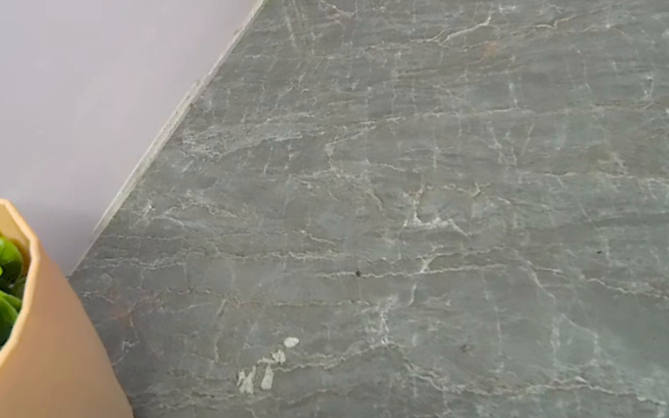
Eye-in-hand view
Of the two, the grey table near x=607, y=199 and the spot at pixel x=173, y=144, the farther is the spot at pixel x=173, y=144.
Of the two, the spot at pixel x=285, y=293 and the plant pot near x=57, y=407, the farther is the spot at pixel x=285, y=293.
Of the two, the spot at pixel x=360, y=403 and the spot at pixel x=113, y=324, the farther is the spot at pixel x=113, y=324.
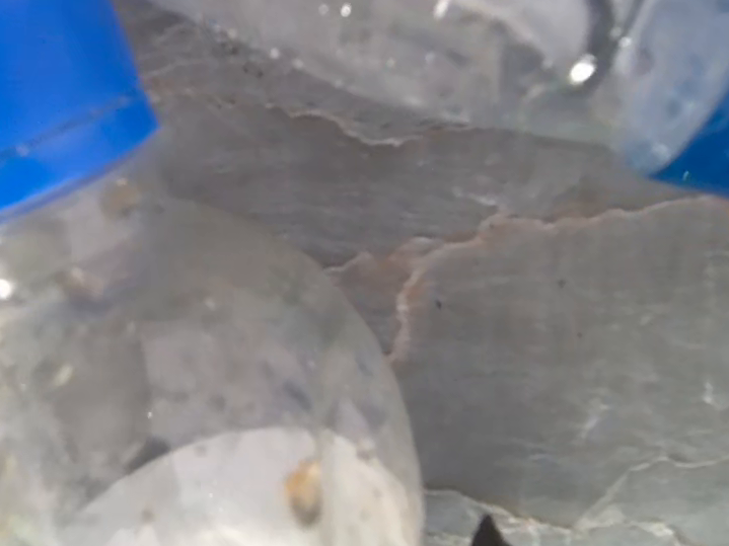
Of the two, the spot at pixel x=371, y=184 and the spot at pixel x=610, y=449, the farther is the spot at pixel x=610, y=449.
